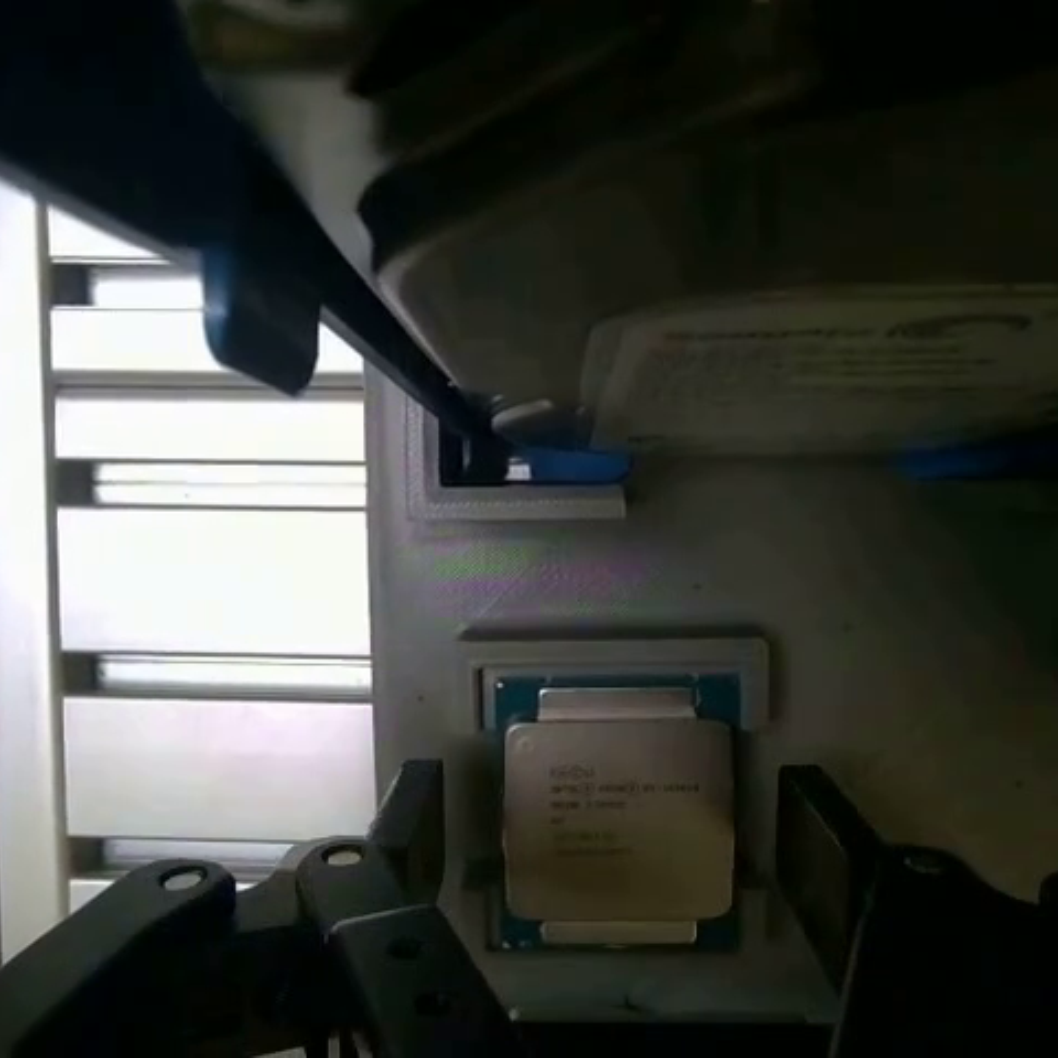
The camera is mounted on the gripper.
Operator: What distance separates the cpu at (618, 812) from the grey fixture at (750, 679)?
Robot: 34 millimeters
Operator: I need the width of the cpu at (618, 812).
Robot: 42 millimeters
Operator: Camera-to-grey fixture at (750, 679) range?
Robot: 159 millimeters
